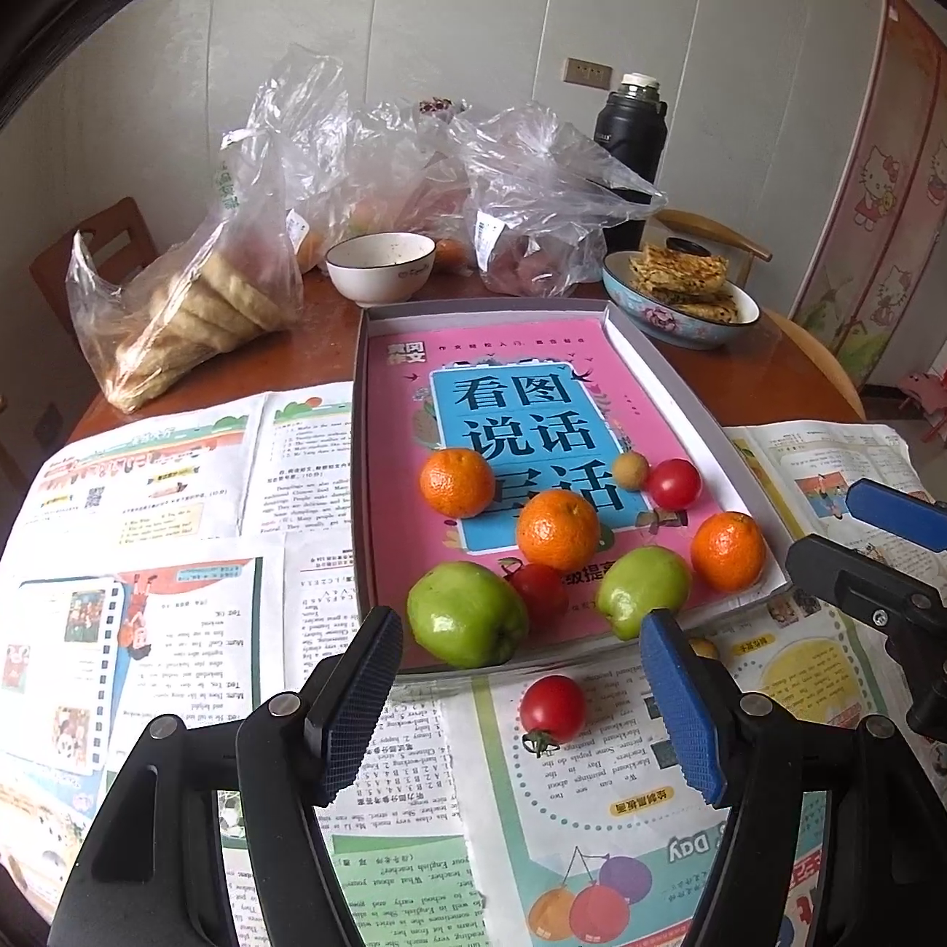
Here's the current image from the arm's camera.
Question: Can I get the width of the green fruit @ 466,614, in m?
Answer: Best guess: 0.048 metres.

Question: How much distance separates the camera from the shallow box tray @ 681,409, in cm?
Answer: About 31.4 centimetres.

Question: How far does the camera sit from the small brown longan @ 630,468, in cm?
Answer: 25.9 centimetres from the camera.

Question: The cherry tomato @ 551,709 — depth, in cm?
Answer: That's 16.8 centimetres.

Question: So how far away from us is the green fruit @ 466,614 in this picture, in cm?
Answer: That's 16.2 centimetres.

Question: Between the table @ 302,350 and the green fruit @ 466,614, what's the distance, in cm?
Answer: Estimated: 32.0 centimetres.

